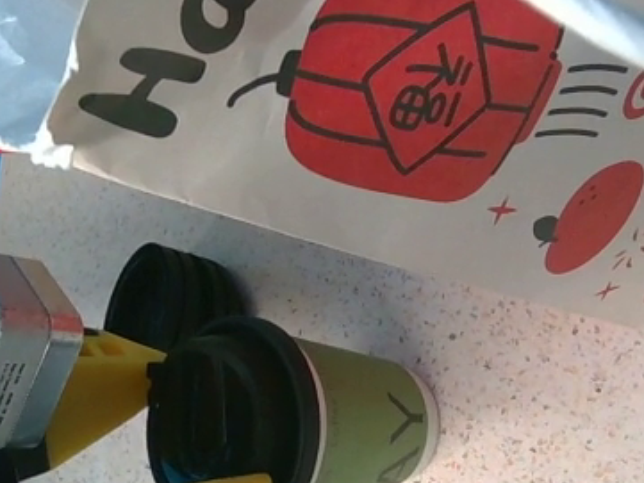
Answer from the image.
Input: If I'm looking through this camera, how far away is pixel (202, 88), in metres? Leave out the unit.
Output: 0.106
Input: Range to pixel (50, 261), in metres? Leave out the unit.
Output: 0.633
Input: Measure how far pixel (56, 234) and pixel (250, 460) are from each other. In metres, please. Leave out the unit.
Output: 0.450
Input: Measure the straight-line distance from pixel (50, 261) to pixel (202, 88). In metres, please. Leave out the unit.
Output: 0.573
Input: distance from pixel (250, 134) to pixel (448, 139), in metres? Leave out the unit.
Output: 0.044
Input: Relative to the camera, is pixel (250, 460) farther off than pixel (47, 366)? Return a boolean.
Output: true
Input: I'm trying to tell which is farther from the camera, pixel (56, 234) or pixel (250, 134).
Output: pixel (56, 234)
